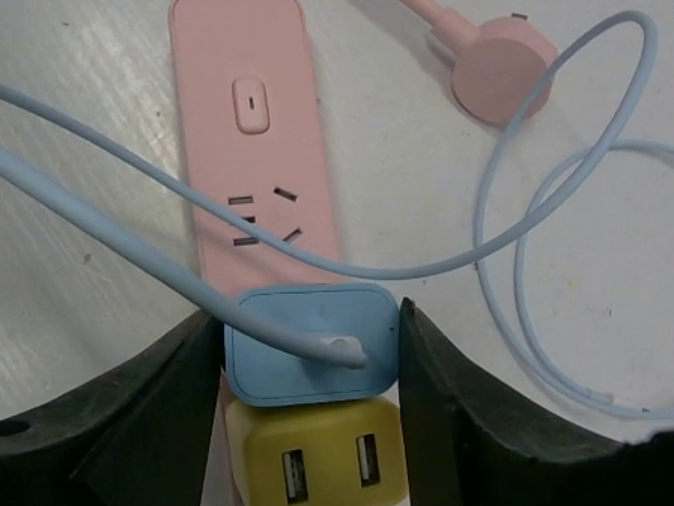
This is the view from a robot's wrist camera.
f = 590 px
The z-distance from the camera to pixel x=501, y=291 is 23.4 centimeters.
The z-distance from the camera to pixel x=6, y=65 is 19.2 centimeters.
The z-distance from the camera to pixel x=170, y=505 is 10.0 centimeters.
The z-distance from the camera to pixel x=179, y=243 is 20.3 centimeters.
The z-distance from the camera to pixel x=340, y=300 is 14.1 centimeters.
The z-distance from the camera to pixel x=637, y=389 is 24.8 centimeters.
